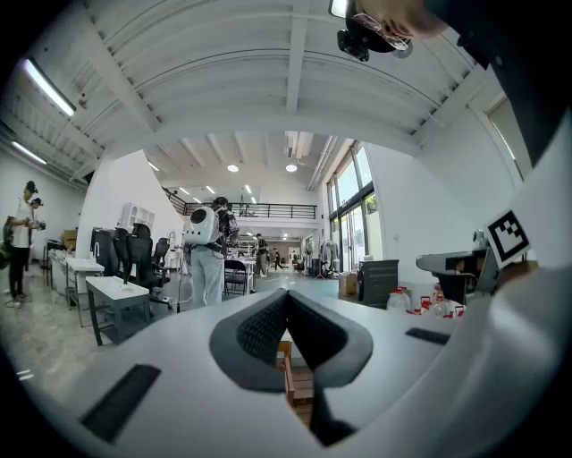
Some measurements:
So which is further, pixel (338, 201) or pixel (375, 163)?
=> pixel (338, 201)
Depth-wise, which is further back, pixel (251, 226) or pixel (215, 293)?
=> pixel (251, 226)
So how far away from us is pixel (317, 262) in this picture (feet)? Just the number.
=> 17.3
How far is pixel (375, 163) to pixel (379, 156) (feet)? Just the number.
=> 0.5
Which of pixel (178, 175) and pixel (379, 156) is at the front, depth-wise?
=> pixel (379, 156)
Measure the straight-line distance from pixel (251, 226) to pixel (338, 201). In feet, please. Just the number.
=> 13.4
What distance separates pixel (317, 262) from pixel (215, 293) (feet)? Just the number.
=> 14.8
